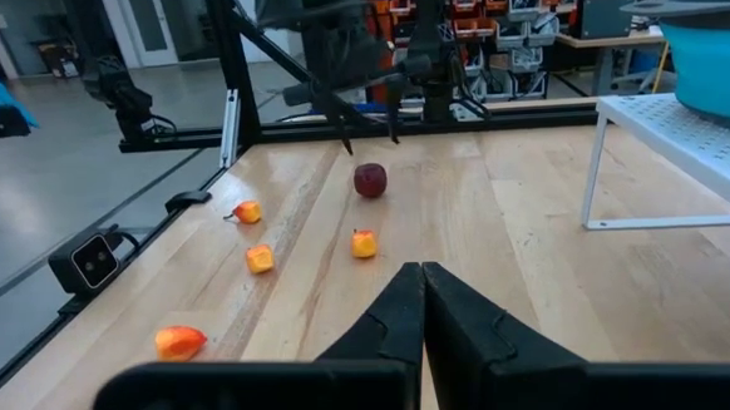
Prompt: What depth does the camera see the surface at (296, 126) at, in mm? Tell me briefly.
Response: From where the picture was taken, the surface at (296, 126) is about 817 millimeters away.

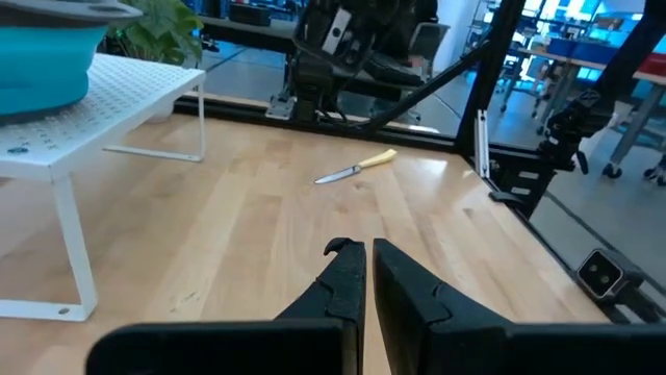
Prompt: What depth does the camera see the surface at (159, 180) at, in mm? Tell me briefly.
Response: From where the picture was taken, the surface at (159, 180) is about 458 millimeters away.

